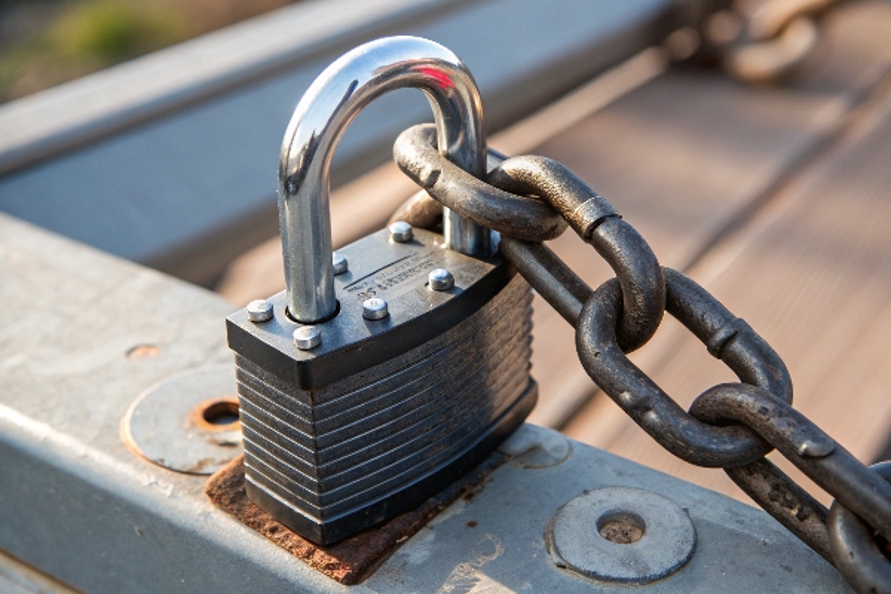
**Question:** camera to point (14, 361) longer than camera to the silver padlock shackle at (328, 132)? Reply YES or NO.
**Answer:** YES

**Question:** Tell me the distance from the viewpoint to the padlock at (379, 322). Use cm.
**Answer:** About 24.5 centimeters.

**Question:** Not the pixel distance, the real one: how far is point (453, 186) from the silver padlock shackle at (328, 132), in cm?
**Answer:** 2.1 centimeters or so.

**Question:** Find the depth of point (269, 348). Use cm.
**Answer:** 24.2 centimeters.

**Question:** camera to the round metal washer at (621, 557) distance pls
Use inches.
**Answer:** Maybe 9.8 inches.

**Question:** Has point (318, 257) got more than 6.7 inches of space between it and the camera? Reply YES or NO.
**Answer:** YES

